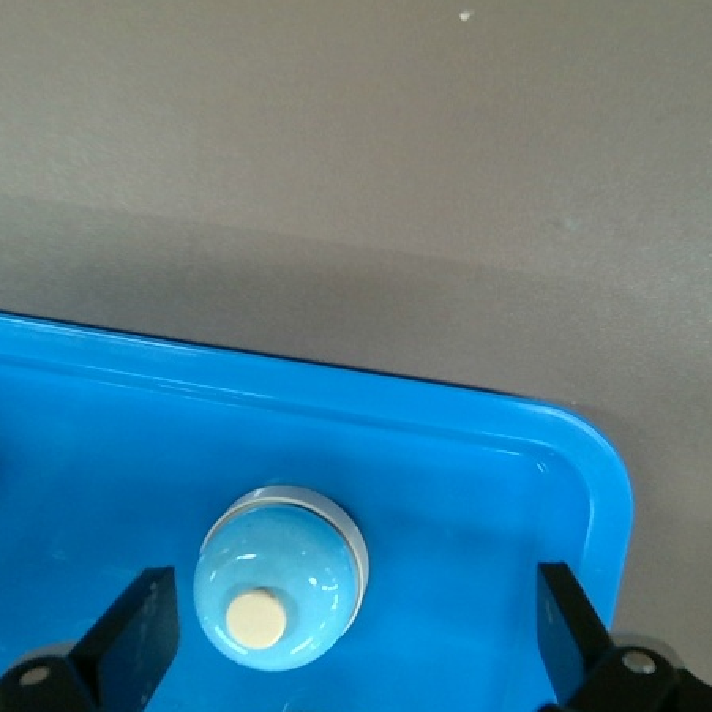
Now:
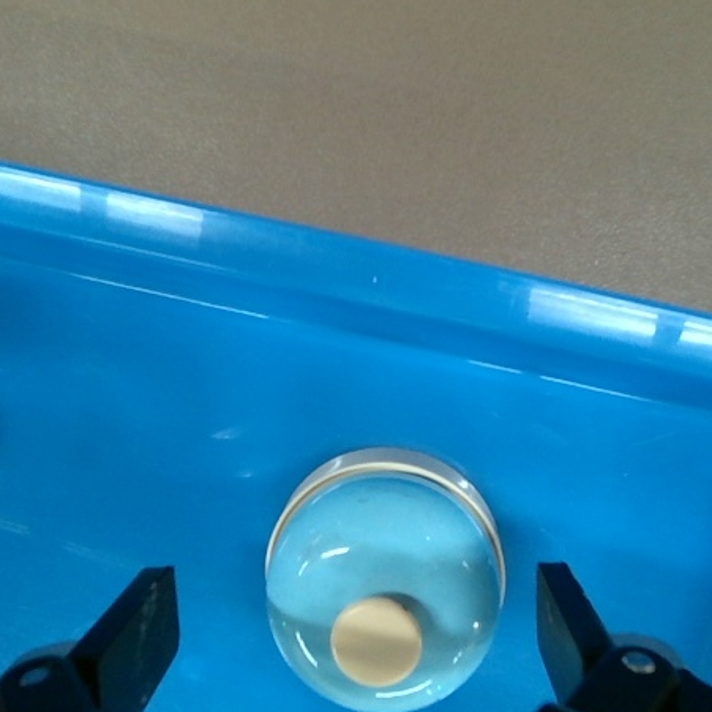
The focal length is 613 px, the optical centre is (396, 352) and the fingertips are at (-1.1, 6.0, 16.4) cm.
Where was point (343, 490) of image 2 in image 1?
[241, 518]
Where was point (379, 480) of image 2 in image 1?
[266, 510]
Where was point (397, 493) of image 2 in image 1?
[273, 519]
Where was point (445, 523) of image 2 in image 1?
[306, 537]
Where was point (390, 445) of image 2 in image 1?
[285, 483]
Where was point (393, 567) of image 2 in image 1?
[267, 569]
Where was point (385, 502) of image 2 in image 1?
[265, 526]
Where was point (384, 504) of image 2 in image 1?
[263, 527]
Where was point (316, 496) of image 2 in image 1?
[229, 521]
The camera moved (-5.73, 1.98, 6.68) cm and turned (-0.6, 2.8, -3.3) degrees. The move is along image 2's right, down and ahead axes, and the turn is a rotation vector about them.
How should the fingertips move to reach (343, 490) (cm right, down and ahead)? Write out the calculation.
Match in image 1: (241, 518)
Lens distortion: small
Without the rotation = (241, 518) rotated by (0.6, -2.8, 3.3) degrees = (200, 503)
Disparity in x = 200 - 343 = -143 px
Pixels from centre = 200 - 396 = -196 px
Depth = (focal length · move right - pixels from centre · move ahead) / disparity = (613 · (-5.73) - (-196) · 6.68) / (-143) = (-3512.49 - (-1309.28)) / (-143) = -2203.21 / (-143) = 15.4 cm
Right of the camera = (x - centre x) · depth / focal length = (343 - 396) · 15.4 / 613 = -1.3 cm
Down from the camera = (y - centre y) · depth / focal length = (490 - 352) · 15.4 / 613 = 3.5 cm
From the fingertips = (right, down, depth) - fingertips = (-1.3, 3.5, 15.4) - (-1.1, 6.0, 16.4) = (-0.2, -2.5, -1.0) cm
Is that point where the fingertips would close? no
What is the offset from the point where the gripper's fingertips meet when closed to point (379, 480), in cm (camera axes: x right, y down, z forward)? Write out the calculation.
Match in image 1: (266, 510)
Lens distortion: small
Without the rotation = (266, 510) rotated by (0.6, -2.8, 3.3) degrees = (226, 496)
Disparity in x = 226 - 379 = -153 px
Pixels from centre = 226 - 396 = -170 px
Depth = (focal length · move right - pixels from centre · move ahead) / disparity = (613 · (-5.73) - (-170) · 6.68) / (-153) = (-3512.49 - (-1135.6)) / (-153) = -2376.89 / (-153) = 15.5 cm
Right of the camera = (x - centre x) · depth / focal length = (379 - 396) · 15.5 / 613 = -0.4 cm
Down from the camera = (y - centre y) · depth / focal length = (480 - 352) · 15.5 / 613 = 3.2 cm
From the fingertips = (right, down, depth) - fingertips = (-0.4, 3.2, 15.5) - (-1.1, 6.0, 16.4) = (0.7, -2.8, -0.9) cm
Is that point where the fingertips would close? no
